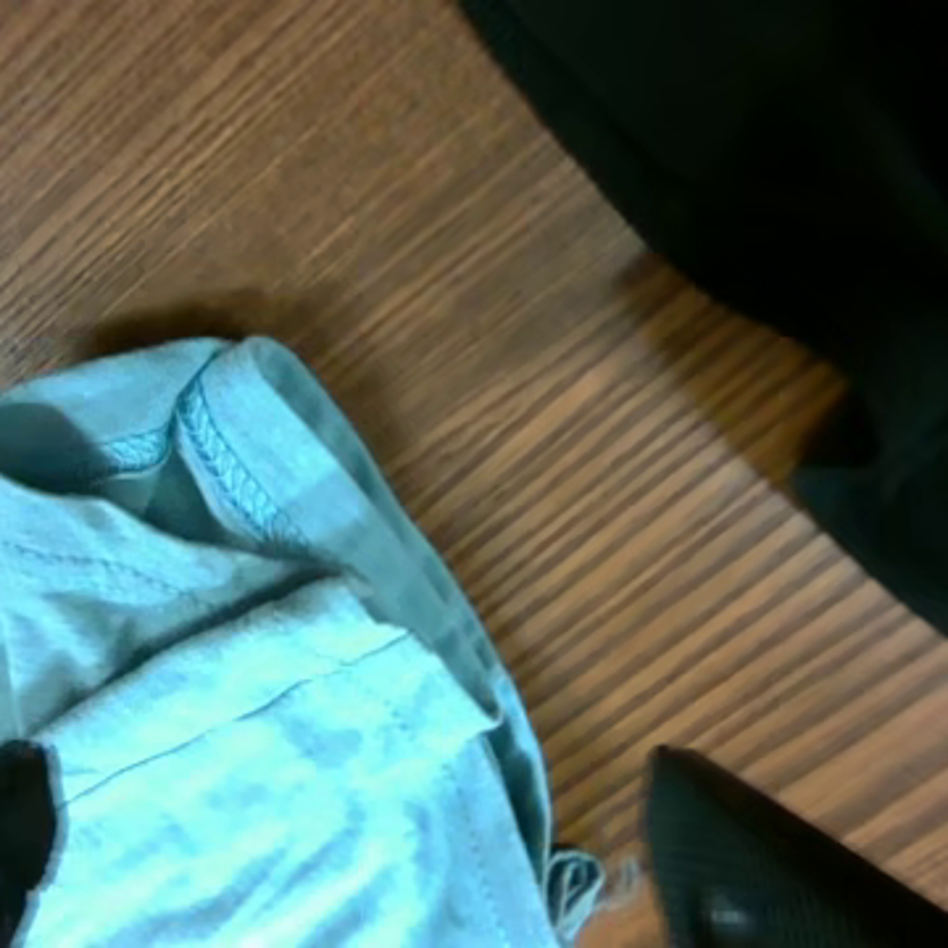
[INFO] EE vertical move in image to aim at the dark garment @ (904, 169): Up
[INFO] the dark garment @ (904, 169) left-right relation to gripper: Right
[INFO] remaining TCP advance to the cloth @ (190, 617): 6 cm
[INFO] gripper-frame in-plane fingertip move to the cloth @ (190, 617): Left 3 cm and down 2 cm
